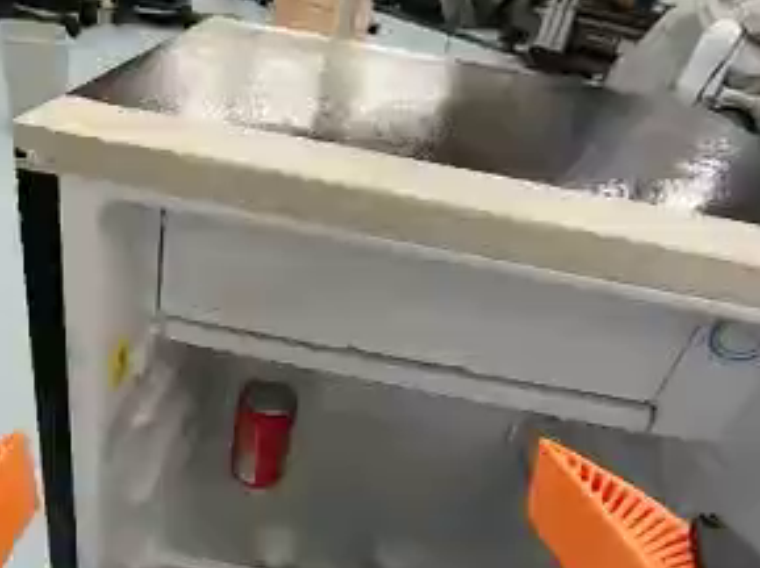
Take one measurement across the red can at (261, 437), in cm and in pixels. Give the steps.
Real span ≈ 10.8 cm
Endpoints: (253, 488), (271, 381)
Span in pixels = sqrt((271 - 253)^2 + (488 - 381)^2) = 109 px
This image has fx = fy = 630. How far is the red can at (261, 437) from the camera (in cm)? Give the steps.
Depth = focal length * real span / span in pixels = 630 * 10.8 / 109 = 62.4 cm
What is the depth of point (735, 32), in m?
1.956
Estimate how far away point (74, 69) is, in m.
3.410
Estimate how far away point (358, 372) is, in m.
0.433
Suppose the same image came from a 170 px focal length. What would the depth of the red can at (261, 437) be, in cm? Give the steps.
Depth = focal length * real span / span in pixels = 170 * 10.8 / 109 = 16.8 cm
